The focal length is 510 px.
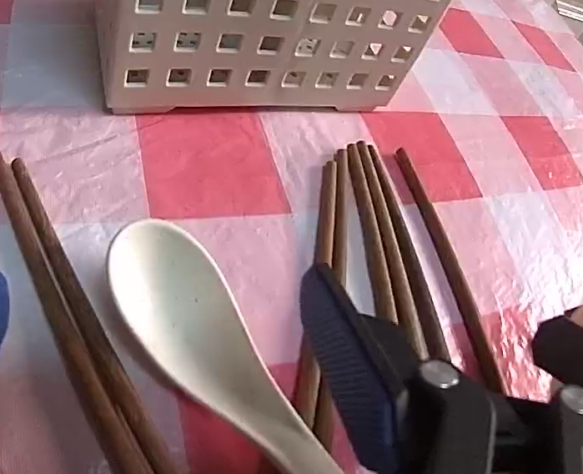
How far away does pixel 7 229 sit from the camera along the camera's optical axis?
156 mm

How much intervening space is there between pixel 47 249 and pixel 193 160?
2.74 inches

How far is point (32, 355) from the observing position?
140mm

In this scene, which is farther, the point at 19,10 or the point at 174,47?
the point at 19,10

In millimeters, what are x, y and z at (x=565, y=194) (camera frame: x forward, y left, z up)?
(286, -171, 18)

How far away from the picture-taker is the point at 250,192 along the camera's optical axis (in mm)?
202

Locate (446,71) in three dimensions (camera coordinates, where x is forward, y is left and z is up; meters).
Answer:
(0.306, -0.102, 0.098)

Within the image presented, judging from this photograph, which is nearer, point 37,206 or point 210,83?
point 37,206

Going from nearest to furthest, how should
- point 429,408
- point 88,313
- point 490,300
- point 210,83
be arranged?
point 429,408
point 88,313
point 210,83
point 490,300

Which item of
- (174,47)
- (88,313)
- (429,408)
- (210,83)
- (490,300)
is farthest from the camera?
(490,300)

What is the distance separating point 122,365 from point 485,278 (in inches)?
6.32

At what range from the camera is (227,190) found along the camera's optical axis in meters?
0.198

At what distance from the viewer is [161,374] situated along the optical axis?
0.153 meters

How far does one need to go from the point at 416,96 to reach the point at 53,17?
200 mm

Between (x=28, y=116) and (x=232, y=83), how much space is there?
0.084m

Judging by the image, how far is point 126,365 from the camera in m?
0.150

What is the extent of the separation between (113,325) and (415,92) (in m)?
0.209

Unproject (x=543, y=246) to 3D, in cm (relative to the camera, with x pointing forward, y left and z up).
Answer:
(25.2, -13.5, -1.0)

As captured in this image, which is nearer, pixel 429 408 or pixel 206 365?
pixel 429 408

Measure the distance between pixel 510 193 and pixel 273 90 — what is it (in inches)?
5.65

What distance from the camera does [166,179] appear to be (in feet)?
0.625

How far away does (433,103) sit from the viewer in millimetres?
280

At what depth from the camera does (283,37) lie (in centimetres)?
18.8
